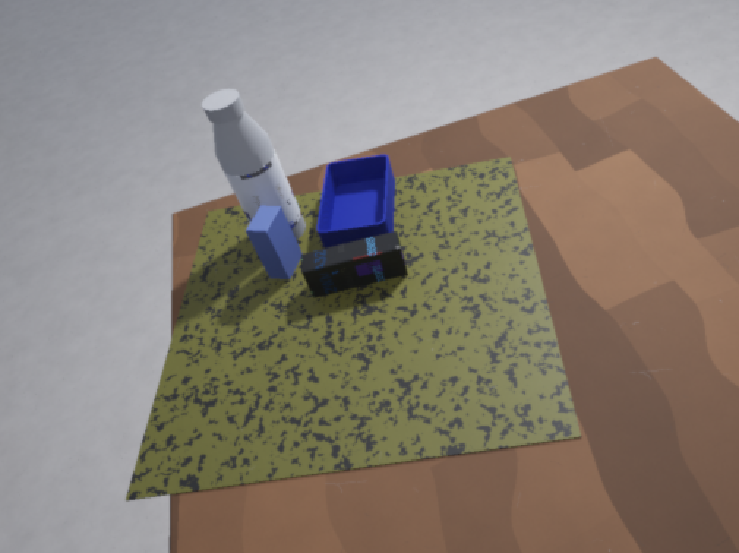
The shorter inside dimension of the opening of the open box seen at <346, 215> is 5.8 centimeters.
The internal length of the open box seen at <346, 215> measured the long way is 9.6 centimeters.
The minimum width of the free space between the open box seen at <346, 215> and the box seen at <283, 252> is 2.2 centimeters.
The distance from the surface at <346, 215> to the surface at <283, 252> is 8.2 centimeters.
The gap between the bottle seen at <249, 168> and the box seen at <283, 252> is 0.9 centimeters.
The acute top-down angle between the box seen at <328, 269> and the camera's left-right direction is 6°.
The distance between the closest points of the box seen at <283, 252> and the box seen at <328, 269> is 2.1 centimeters.
